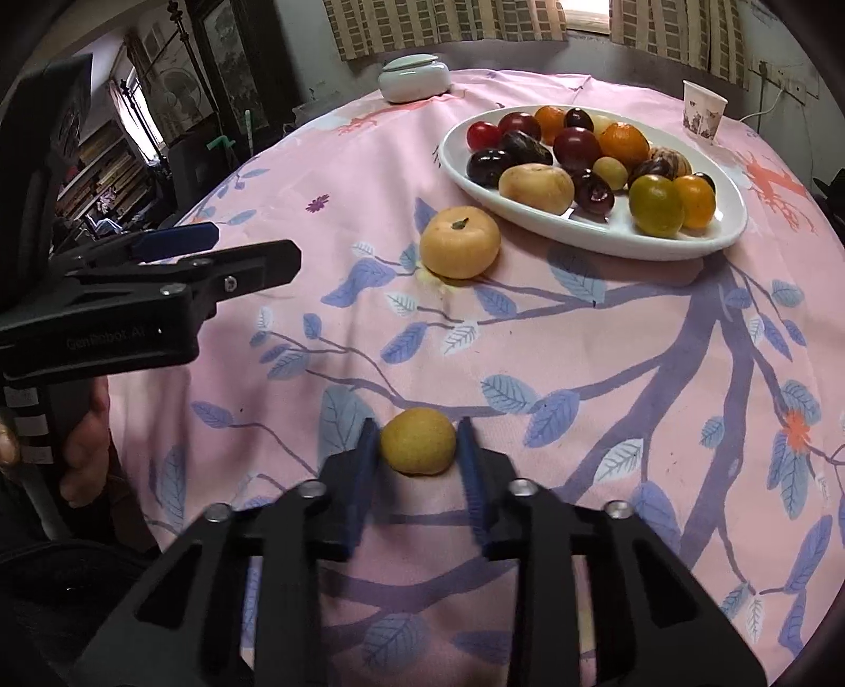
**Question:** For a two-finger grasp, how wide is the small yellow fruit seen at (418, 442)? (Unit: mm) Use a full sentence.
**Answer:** The real width of the small yellow fruit seen at (418, 442) is roughly 27 mm.

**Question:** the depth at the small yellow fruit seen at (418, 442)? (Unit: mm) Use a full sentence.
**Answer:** The estimated depth of the small yellow fruit seen at (418, 442) from the camera is 108 mm.

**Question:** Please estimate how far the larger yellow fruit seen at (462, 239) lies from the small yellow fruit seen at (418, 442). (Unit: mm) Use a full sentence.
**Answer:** The estimated distance from the small yellow fruit seen at (418, 442) to the larger yellow fruit seen at (462, 239) is 104 mm.

